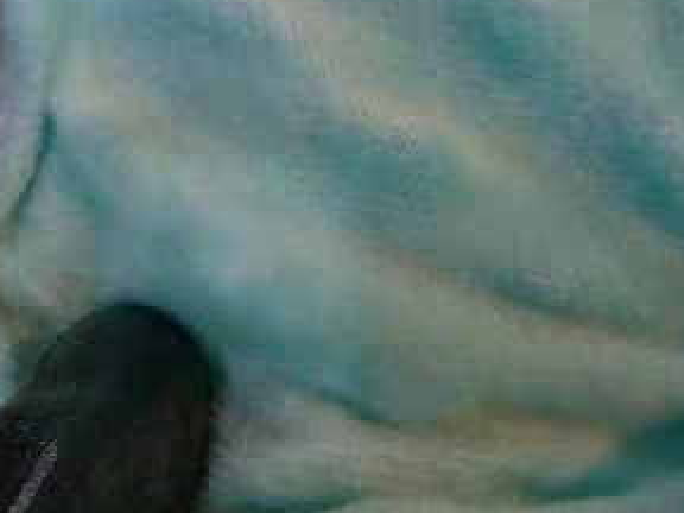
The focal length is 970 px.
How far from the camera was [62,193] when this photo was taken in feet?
0.325

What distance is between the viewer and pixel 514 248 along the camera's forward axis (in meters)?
0.090

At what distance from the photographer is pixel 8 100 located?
0.098 m

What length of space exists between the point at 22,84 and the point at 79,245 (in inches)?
0.64

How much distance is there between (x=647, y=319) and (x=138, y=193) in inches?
1.99

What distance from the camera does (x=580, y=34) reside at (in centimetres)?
8.9

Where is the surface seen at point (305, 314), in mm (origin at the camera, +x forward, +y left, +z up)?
(90, 3, -5)

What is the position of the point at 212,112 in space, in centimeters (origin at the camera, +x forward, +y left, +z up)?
(9.2, 1.2, 1.3)

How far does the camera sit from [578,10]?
0.089 metres

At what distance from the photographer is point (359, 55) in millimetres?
89

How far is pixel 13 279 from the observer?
101mm

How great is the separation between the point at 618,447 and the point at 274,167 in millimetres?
42

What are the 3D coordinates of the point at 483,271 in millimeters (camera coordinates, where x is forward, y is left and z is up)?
(90, -13, -1)

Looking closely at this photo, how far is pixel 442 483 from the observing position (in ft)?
0.292

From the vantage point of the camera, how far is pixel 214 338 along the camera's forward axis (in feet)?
0.309

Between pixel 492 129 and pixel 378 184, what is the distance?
0.012 metres

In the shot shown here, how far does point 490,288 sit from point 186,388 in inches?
1.17
